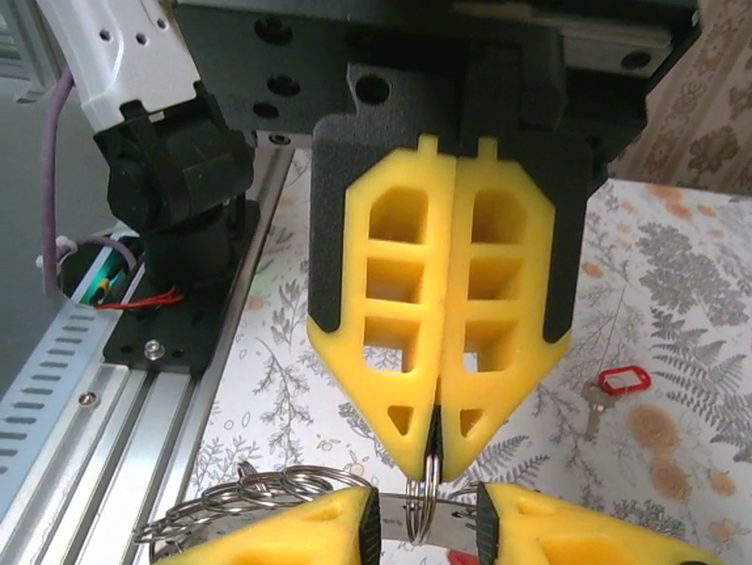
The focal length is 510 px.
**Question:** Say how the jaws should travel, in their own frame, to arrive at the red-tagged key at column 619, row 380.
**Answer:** Right by 6.2in, then down by 5.9in, then forward by 10.9in

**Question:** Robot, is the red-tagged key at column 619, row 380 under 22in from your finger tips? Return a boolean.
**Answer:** True

